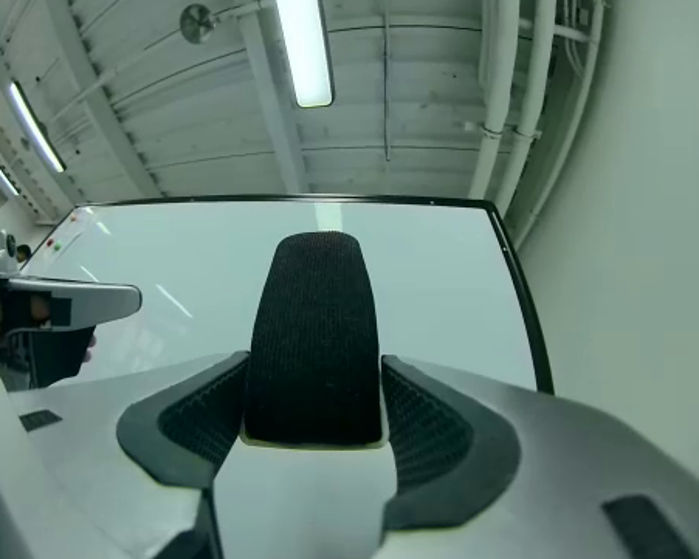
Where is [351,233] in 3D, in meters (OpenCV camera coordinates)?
(0.003, -0.064, 0.323)

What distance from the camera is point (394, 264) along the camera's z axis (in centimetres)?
29.0

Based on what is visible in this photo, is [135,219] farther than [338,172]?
No

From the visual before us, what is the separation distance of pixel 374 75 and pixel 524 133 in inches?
33.09

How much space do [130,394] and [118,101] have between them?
2563 millimetres

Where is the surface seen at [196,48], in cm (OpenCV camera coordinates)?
(-91.9, -140.3, 82.0)

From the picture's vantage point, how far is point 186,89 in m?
1.035

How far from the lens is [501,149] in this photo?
103.8cm

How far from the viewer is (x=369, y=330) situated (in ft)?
0.348

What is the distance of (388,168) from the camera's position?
1.496 meters

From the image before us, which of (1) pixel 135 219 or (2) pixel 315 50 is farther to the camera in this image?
(2) pixel 315 50

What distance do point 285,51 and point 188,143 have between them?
1266mm

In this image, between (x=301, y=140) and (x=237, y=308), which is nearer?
(x=237, y=308)

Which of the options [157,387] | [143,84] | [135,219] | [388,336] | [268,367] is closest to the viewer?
[157,387]

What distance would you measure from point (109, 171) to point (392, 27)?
10.104 feet

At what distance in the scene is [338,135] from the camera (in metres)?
1.340

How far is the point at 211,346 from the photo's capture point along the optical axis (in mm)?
233

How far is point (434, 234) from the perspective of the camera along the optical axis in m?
0.316

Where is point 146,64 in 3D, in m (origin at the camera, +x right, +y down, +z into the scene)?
(-1.404, -1.472, 0.834)

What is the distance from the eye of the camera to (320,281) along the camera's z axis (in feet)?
0.373

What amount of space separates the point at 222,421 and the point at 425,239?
0.298 m

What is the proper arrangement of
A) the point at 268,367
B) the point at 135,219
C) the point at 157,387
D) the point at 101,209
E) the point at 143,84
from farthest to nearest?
the point at 143,84
the point at 101,209
the point at 135,219
the point at 268,367
the point at 157,387

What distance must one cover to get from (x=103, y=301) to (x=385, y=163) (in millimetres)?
1639
